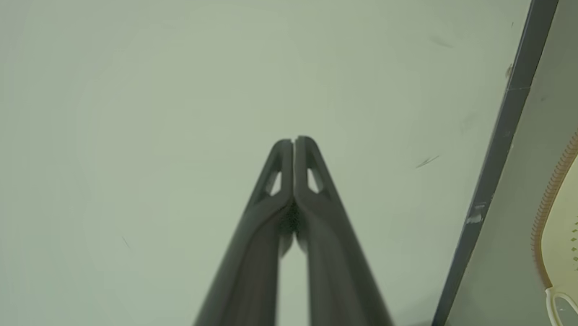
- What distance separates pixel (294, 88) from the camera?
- About 565 millimetres
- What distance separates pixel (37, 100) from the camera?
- About 514 millimetres
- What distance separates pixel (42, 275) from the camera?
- About 773 millimetres
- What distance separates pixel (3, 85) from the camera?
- About 490 millimetres
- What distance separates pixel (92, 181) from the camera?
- About 632 millimetres
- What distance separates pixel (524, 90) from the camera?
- About 617 millimetres
